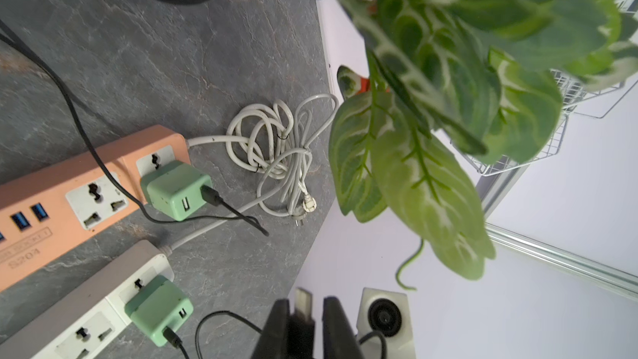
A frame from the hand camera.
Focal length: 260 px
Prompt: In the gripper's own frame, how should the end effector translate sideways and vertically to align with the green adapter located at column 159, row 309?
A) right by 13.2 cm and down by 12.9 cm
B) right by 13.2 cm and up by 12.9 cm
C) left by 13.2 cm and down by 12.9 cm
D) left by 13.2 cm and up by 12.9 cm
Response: C

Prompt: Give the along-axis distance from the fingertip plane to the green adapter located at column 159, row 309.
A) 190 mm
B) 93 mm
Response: B

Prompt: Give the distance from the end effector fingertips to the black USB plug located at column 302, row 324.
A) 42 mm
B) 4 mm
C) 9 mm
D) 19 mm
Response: D

